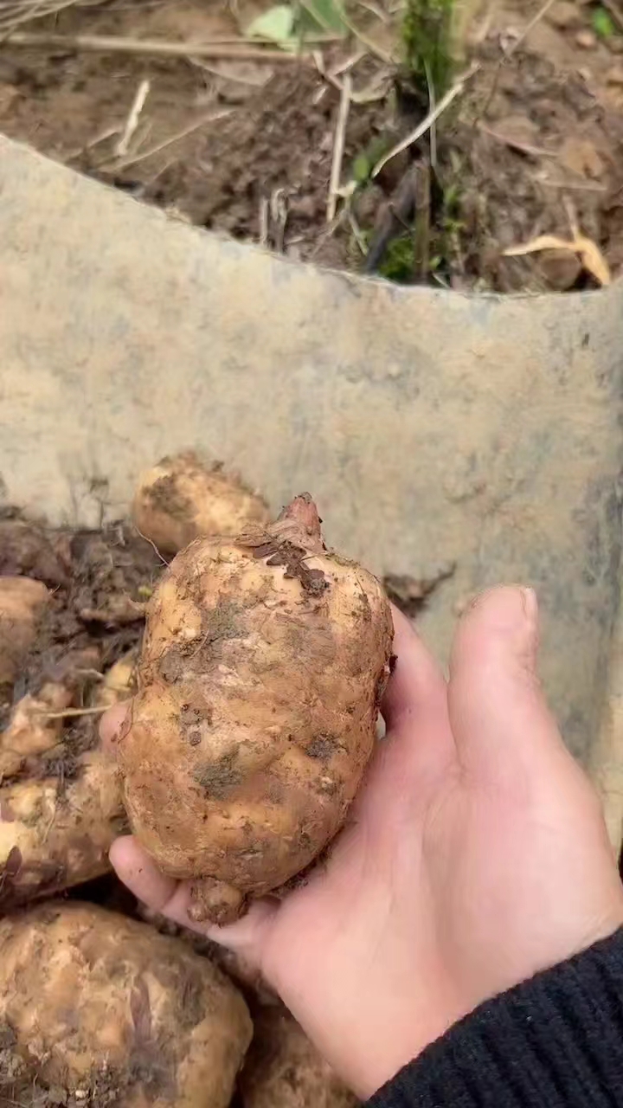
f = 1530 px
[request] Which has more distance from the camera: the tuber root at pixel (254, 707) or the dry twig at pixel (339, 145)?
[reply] Of the dry twig at pixel (339, 145) and the tuber root at pixel (254, 707), the one with the larger depth is the dry twig.
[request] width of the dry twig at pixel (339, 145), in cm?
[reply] Width-wise, the dry twig at pixel (339, 145) comes in at 0.5 cm.
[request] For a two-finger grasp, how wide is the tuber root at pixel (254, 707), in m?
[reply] The tuber root at pixel (254, 707) measures 0.069 m across.
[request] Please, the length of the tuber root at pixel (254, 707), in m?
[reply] A ruler laid along the tuber root at pixel (254, 707) would read about 0.126 m.
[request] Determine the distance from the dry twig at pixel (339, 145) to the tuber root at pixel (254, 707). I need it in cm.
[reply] distance from the dry twig at pixel (339, 145) to the tuber root at pixel (254, 707) is roughly 43.4 cm
